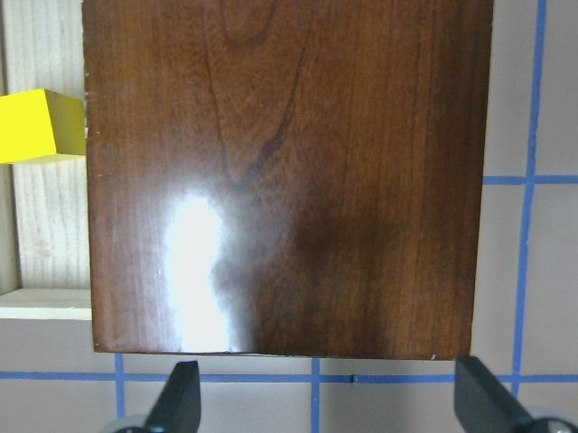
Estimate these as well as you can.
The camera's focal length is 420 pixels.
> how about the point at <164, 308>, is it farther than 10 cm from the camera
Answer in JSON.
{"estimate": true}
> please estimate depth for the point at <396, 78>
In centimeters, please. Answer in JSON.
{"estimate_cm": 26.5}
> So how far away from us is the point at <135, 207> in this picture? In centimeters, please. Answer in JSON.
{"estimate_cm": 27.9}
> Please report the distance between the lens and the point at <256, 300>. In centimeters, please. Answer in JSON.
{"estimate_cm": 28.5}
